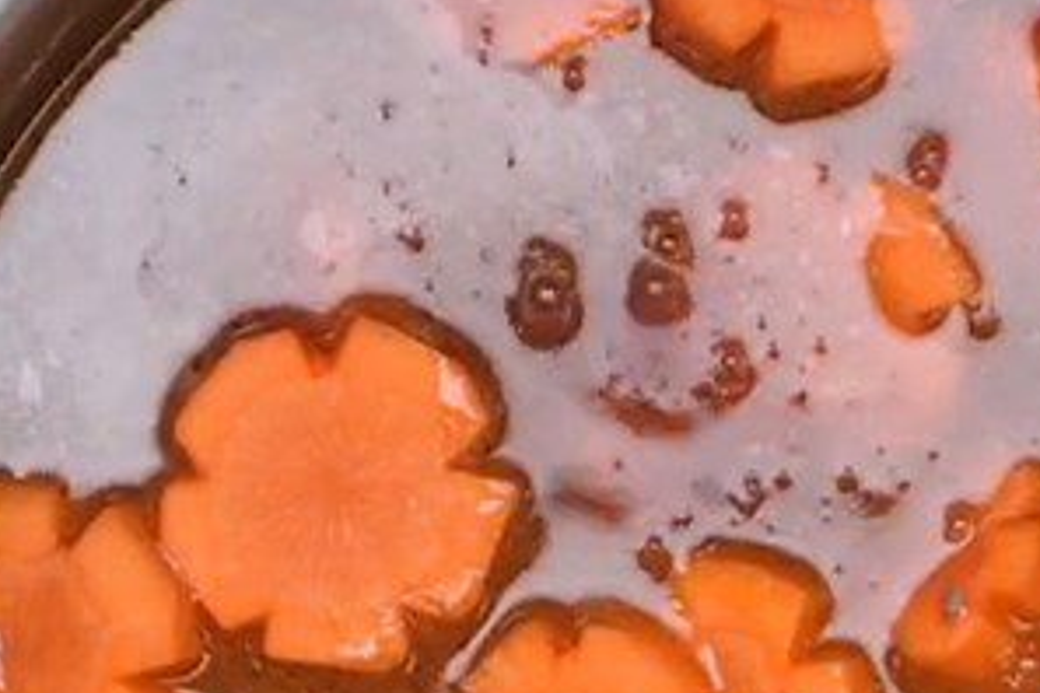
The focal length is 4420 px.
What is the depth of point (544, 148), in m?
0.49
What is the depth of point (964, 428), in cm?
49.6
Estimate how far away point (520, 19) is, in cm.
49.5
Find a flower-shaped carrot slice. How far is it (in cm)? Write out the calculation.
Pixel: (337, 491)
Opposite edges: (295, 659), (379, 309)
Span in the image = sqrt((379 - 295)^2 + (659 - 309)^2) = 360 px
True span ≈ 4.0 cm
Depth = focal length * true span / span in the image = 4420 * 4.0 / 360 = 49.1 cm
